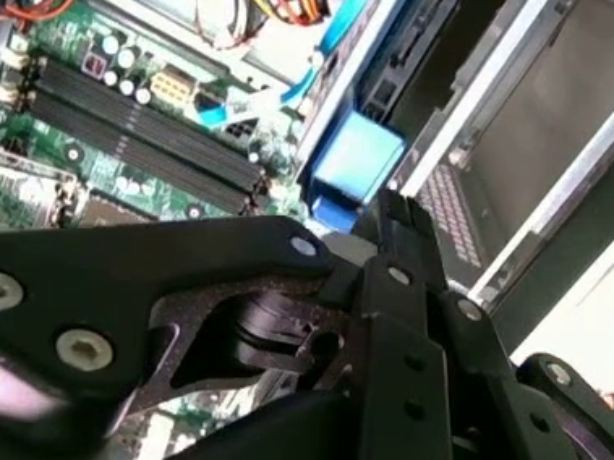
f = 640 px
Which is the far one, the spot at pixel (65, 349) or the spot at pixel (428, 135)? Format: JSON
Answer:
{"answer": "spot at pixel (428, 135)"}
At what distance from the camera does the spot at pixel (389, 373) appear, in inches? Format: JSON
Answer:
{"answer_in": 3.4}
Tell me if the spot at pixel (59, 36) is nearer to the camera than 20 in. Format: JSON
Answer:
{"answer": true}
